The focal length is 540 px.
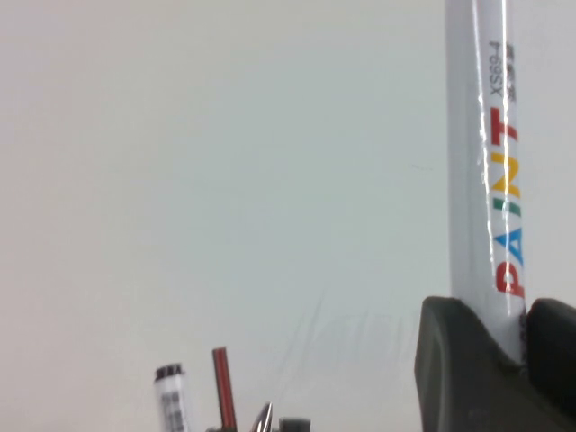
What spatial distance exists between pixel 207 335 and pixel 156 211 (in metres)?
0.113

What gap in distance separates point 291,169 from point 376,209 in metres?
0.094

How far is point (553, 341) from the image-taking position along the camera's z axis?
0.103 metres

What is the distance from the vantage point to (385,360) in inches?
20.91

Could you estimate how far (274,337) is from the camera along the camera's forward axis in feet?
1.562

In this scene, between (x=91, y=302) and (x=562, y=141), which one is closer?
(x=91, y=302)

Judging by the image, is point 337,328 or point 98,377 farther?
point 337,328

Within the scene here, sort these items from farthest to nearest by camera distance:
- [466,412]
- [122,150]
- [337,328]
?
[337,328], [122,150], [466,412]

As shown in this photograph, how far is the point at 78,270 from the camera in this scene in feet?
1.301

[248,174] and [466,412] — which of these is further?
[248,174]

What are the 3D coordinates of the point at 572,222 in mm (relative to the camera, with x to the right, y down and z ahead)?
(305, 0, 578)

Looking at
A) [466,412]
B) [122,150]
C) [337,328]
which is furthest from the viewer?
[337,328]

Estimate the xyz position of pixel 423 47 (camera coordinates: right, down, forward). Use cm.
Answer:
(12.5, -15.6, 48.6)

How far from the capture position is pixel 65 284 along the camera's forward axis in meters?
0.395

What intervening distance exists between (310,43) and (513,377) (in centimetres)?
39.5

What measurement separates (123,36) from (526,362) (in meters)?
0.353

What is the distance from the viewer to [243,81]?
0.420 meters

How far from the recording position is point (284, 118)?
1.441ft

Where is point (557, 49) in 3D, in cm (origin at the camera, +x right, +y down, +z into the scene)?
(26.4, -16.7, 52.8)

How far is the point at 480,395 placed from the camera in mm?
73

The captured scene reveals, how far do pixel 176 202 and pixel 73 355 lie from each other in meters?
0.135

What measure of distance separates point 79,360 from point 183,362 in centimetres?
8.0

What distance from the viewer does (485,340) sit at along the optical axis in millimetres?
91
